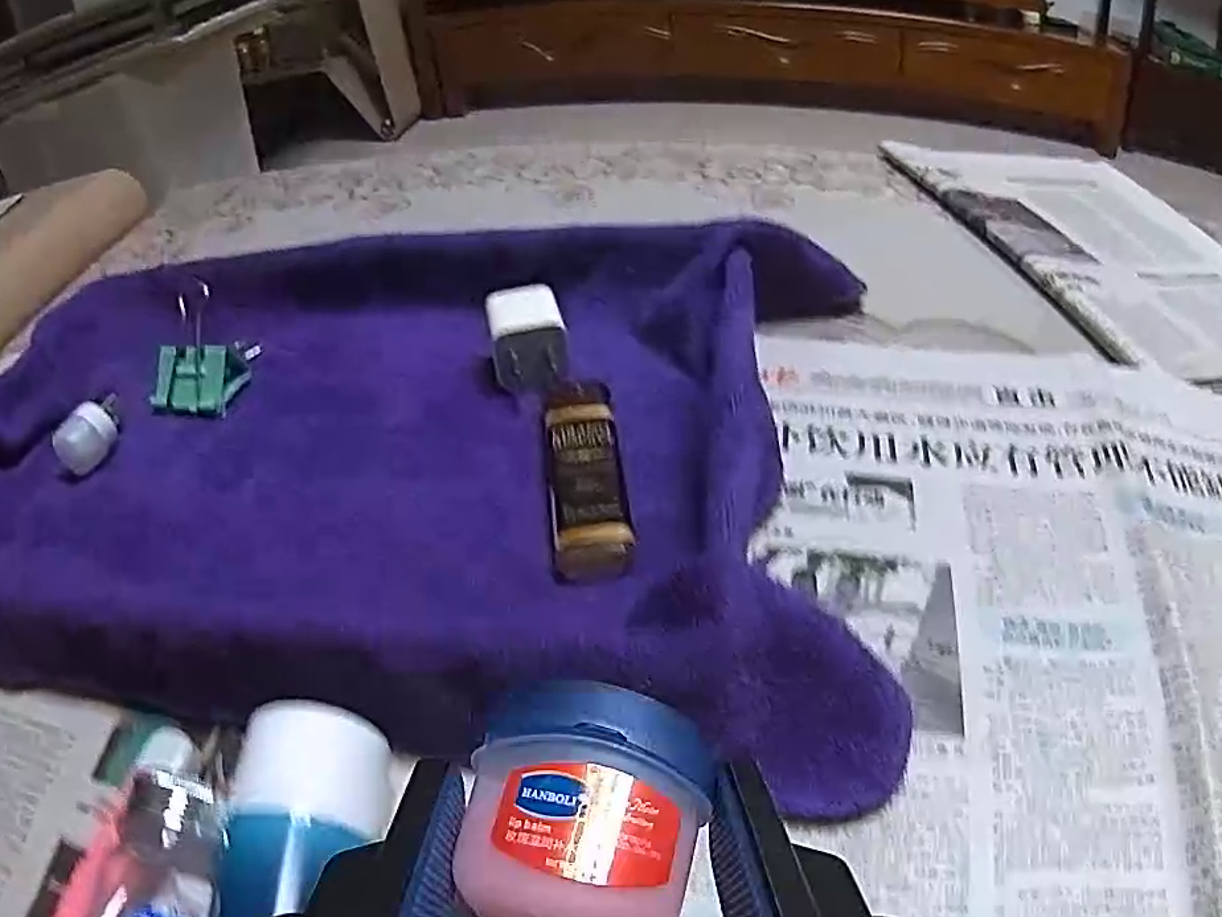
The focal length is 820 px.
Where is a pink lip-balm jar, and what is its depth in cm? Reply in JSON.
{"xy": [589, 806], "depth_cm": 10.6}
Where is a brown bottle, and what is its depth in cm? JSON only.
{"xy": [589, 507], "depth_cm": 23.3}
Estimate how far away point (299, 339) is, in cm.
33.7
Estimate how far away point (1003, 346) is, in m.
0.300
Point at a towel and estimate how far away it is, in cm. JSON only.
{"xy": [347, 543], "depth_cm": 24.7}
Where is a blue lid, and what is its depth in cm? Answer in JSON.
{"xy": [597, 711], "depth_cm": 11.4}
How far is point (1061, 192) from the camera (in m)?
0.408
